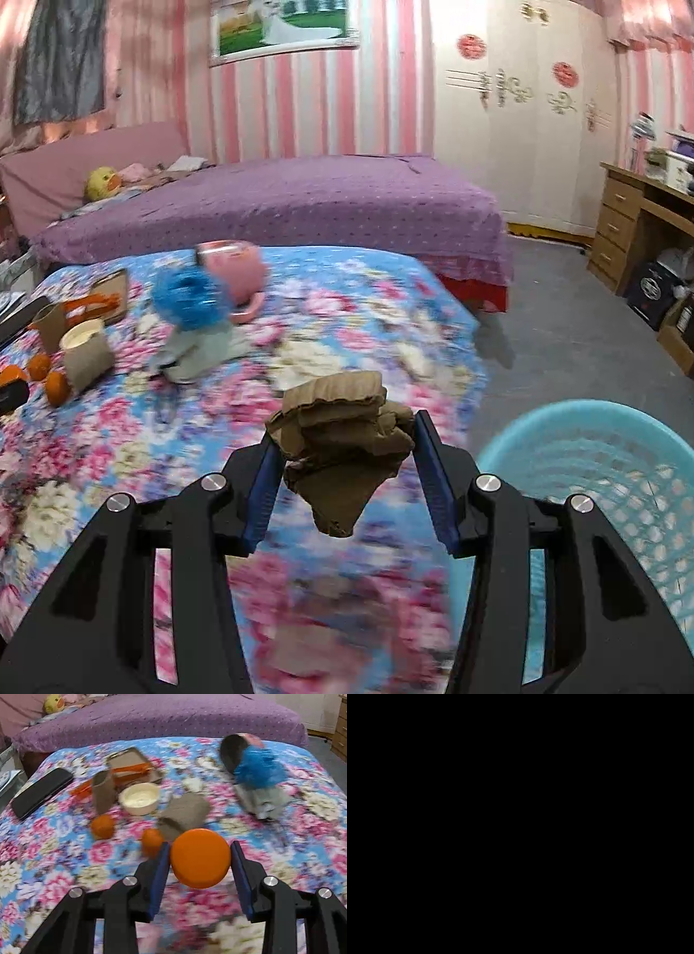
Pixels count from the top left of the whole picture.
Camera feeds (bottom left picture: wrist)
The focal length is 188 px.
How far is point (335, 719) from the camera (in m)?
2.113
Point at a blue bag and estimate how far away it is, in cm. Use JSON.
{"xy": [259, 769], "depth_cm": 23.2}
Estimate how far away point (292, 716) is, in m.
0.941
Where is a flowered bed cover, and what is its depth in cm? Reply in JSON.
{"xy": [47, 871], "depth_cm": 16.2}
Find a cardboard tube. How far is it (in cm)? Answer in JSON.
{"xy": [103, 792], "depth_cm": 23.7}
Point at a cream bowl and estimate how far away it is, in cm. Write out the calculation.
Pixel: (139, 798)
Edges: (119, 804), (160, 794)
Apparent span = √((160 - 119)² + (804 - 794)²) = 42 px
Actual span ≈ 6.1 cm
Depth = focal length × actual span / apparent span = 188 × 6.1 / 42 = 27.3 cm
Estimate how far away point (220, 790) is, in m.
0.300
